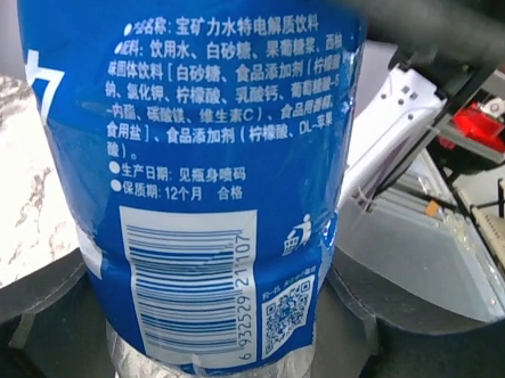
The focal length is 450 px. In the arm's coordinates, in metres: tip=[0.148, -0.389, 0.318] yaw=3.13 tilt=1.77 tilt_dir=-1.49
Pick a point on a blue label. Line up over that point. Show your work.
Blue label: at (196, 100)
Going straight down, the gripper lands: below the image
Offset right in the image ≈ -0.029 m
Offset up in the image ≈ -0.050 m (as if seen from straight overhead; perspective puts the point's pixel above the landing spot)
Image right, in the arm's axes = (cos(yaw), sin(yaw)) = (cos(3.13), sin(3.13)) = (-1.000, 0.012)
Image up, in the arm's axes = (-sin(yaw), cos(yaw)) = (-0.012, -1.000)
Move = offset right × image right + offset up × image up = -0.029 × (-1.000, 0.012) + (-0.050) × (-0.012, -1.000) = (0.030, 0.050) m
Target = tip + move = (0.148, -0.389) + (0.030, 0.050) = (0.178, -0.339) m
Length of the move = √(0.030² + 0.050²) = 0.058 m
Lined up before moving (within 0.02 m)? 0.058 ≥ 0.02, so no
